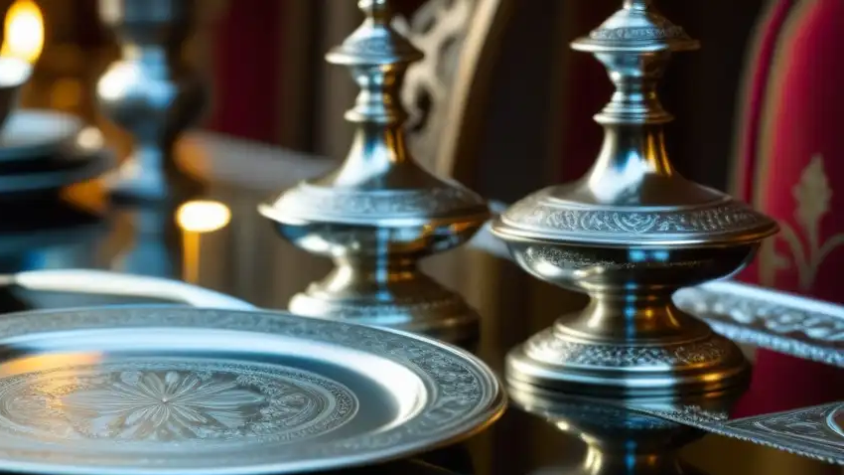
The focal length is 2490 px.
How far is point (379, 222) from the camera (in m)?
1.165
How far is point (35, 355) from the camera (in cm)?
105.0
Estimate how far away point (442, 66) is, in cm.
178.9
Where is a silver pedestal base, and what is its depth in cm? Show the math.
Position in the image: (628, 366)
Opposite edges: (505, 364), (750, 368)
Size in pixels = √((750 - 505)² + (368 - 364)²) = 245 px
Actual size ≈ 10.3 cm
Depth = focal length × actual size / size in pixels = 2490 × 10.3 / 245 = 104.7 cm
